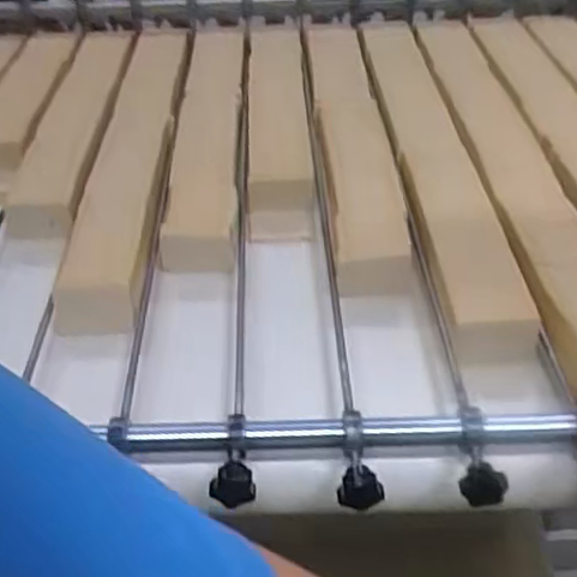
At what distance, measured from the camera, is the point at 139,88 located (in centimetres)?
114.4

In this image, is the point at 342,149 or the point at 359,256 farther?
the point at 342,149

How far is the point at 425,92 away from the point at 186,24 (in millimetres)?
521

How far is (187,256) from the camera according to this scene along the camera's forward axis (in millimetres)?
858

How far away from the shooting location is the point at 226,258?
0.856 meters

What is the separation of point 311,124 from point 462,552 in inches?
28.31

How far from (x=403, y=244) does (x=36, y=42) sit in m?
0.737

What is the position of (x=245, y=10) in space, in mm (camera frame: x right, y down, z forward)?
(-74, -480, 1356)

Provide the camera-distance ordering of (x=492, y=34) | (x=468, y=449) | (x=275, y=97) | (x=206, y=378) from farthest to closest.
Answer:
1. (x=492, y=34)
2. (x=275, y=97)
3. (x=206, y=378)
4. (x=468, y=449)

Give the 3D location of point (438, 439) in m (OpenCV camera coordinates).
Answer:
(0.121, 0.122, 0.654)

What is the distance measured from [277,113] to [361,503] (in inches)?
26.86

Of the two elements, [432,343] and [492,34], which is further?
[492,34]

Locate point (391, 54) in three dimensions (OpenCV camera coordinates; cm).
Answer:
(15.1, -34.3, 116.2)

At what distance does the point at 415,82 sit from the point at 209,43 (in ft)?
1.085

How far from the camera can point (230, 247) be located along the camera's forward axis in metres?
0.855

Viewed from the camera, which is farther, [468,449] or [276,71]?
[276,71]

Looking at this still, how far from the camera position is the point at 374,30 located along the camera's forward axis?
1.273m

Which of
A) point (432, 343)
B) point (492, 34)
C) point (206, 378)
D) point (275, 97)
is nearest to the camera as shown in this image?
point (432, 343)

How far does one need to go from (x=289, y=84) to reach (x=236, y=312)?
421 mm

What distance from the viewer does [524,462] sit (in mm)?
674

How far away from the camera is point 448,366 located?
756 mm

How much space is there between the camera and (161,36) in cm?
128.1

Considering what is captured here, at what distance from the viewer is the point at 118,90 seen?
1.122 meters
